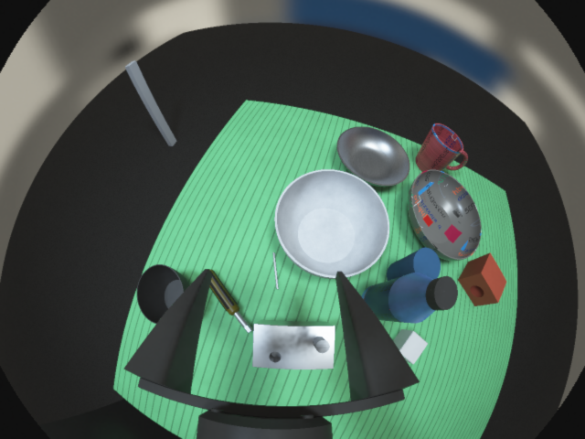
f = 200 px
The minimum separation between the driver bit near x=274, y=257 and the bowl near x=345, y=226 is 1.1 in.
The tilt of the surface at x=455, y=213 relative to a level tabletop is 30 degrees.
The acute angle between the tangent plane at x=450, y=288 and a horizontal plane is 0 degrees.
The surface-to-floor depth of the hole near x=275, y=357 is 0.9 in.
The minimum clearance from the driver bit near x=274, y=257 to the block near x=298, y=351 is 1.8 in.
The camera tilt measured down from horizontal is 66 degrees.
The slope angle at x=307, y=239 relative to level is 0 degrees.
